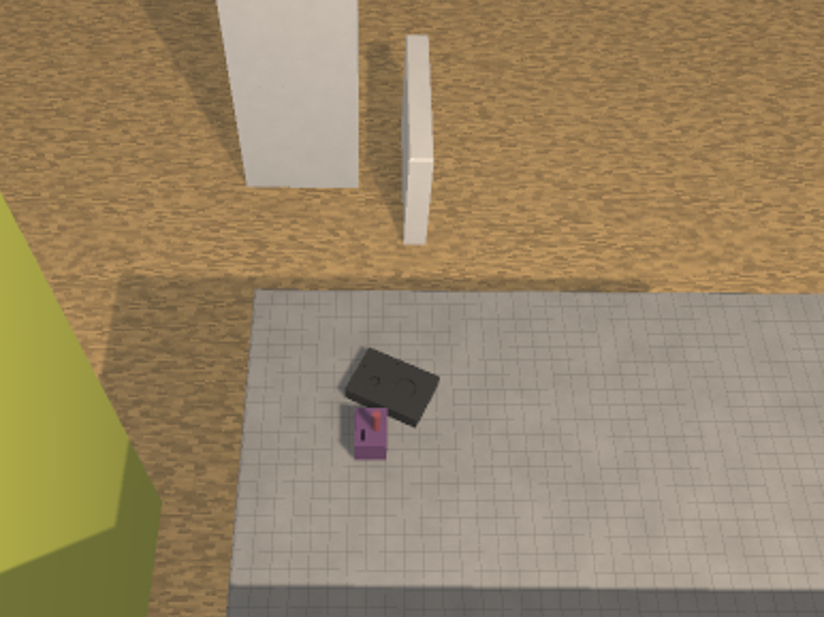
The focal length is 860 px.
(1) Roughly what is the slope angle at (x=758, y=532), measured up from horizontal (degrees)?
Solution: 0 deg
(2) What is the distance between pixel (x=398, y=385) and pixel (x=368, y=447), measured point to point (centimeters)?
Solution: 12 centimeters
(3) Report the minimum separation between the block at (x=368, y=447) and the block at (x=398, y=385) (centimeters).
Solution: 1 centimeter
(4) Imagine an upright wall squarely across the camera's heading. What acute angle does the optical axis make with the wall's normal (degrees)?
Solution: 55 deg
